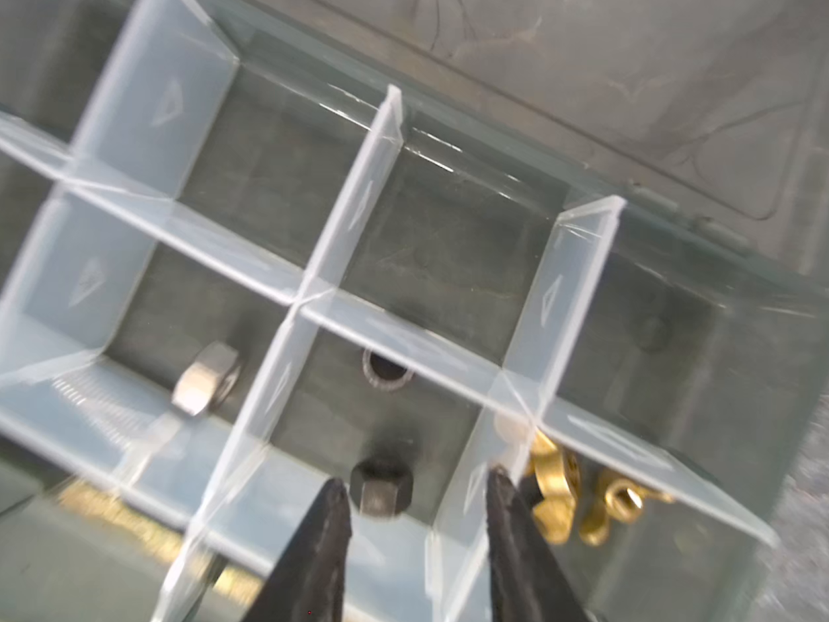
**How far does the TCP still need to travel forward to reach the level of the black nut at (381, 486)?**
Estimated 4.4 cm.

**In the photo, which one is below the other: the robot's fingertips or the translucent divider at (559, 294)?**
The robot's fingertips appear below the translucent divider at (559, 294) in the photo.

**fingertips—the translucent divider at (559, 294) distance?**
About 7.3 cm straight-line.

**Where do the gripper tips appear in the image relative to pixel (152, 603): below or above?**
In the image, the gripper tips are above pixel (152, 603).

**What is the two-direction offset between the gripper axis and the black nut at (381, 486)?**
Shift 1.3 cm to the left and 4.9 cm down.

